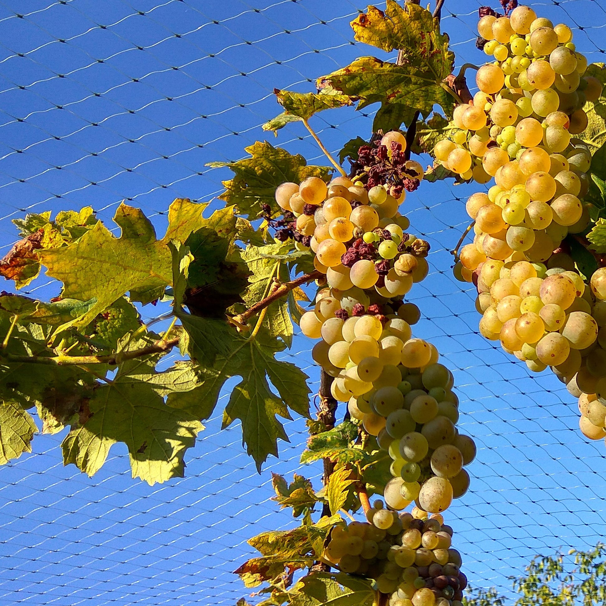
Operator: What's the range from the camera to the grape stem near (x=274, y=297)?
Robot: ~58 cm
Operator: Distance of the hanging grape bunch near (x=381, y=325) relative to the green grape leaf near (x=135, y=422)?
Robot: ~20 cm
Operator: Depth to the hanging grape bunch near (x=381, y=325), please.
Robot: ~51 cm
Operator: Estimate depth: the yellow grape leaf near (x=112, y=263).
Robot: ~53 cm
